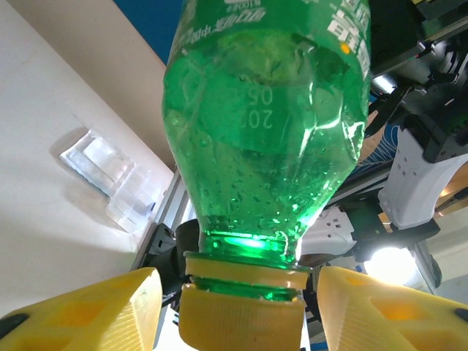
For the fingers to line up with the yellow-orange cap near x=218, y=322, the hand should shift 6 millimeters to the left.
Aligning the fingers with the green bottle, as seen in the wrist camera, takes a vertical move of 62 millimeters up.
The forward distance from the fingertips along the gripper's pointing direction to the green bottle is 9 millimeters.
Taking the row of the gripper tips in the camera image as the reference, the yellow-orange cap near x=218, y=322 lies below it.
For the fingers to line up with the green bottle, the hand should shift 7 millimeters to the right.
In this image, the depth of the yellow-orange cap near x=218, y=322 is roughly 80 millimeters.
